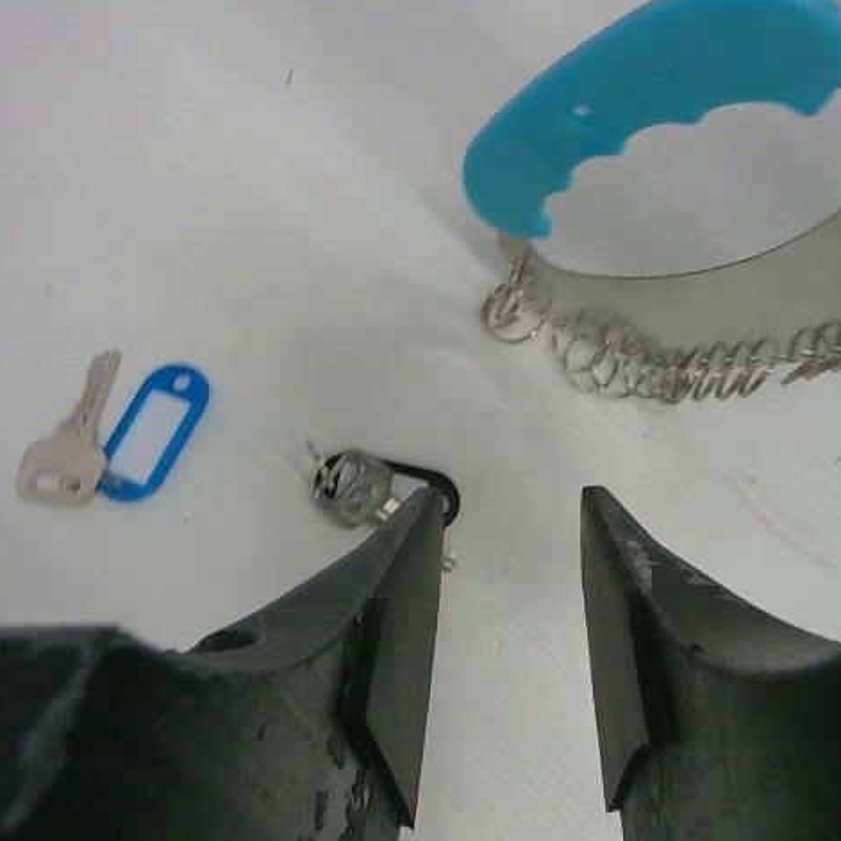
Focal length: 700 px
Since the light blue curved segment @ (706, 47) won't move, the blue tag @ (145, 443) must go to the right in the image to meet it.
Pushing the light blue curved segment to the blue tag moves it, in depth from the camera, farther
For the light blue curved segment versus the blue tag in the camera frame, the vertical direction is up.
